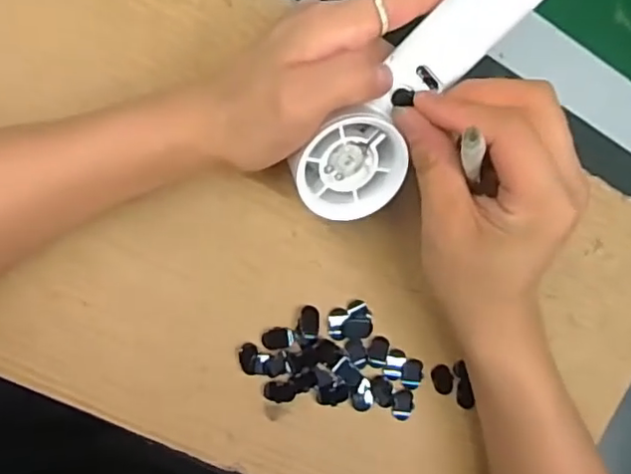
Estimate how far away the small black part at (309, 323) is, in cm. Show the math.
Edges: (311, 305), (306, 339)
True size ≈ 2.1 cm
Size in the image = √((311 - 306)² + (339 - 305)²) = 34 px
Focal length ≈ 590 px
Depth = focal length × true size / size in the image = 590 × 2.1 / 34 = 36.4 cm
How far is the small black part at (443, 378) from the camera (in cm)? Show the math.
Edges: (442, 364), (442, 395)
True size ≈ 2.0 cm
Size in the image = 395 - 364 = 31 px
Depth = focal length × true size / size in the image = 590 × 2.0 / 31 = 38.1 cm
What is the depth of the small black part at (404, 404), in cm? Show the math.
Edges: (403, 388), (403, 421)
True size ≈ 2.1 cm
Size in the image = 421 - 388 = 33 px
Depth = focal length × true size / size in the image = 590 × 2.1 / 33 = 37.5 cm
